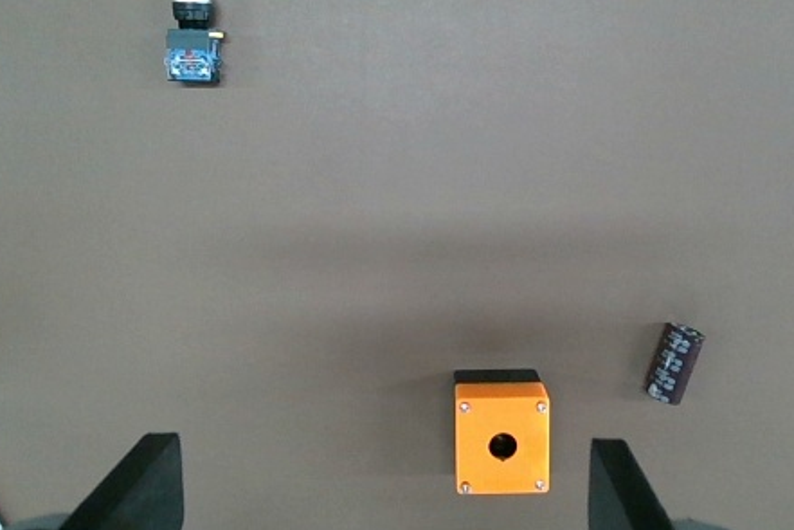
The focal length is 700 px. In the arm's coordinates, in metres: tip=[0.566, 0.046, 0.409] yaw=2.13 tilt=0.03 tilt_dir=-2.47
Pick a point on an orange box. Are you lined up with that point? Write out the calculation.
Orange box: pixel (501, 433)
Going straight down, the gripper lands at: (422, 231)
Error right in the picture ~ 0.061 m
Error up in the picture ~ -0.157 m
Picture right, in the arm's axes = (cos(yaw), sin(yaw)) = (cos(2.13), sin(2.13)) = (-0.531, 0.848)
Picture up, in the arm's axes = (-sin(yaw), cos(yaw)) = (-0.848, -0.531)
Move = error right * picture right + error up * picture up = 0.061 * (-0.531, 0.848) + (-0.157) * (-0.848, -0.531) = (0.101, 0.135) m
Target = tip + move = (0.566, 0.046) + (0.101, 0.135) = (0.667, 0.181) m
Length of the move = sqrt(0.101**2 + 0.135**2) = 0.169 m
Lined up (within 0.02 m)? 0.169 >= 0.02, so no
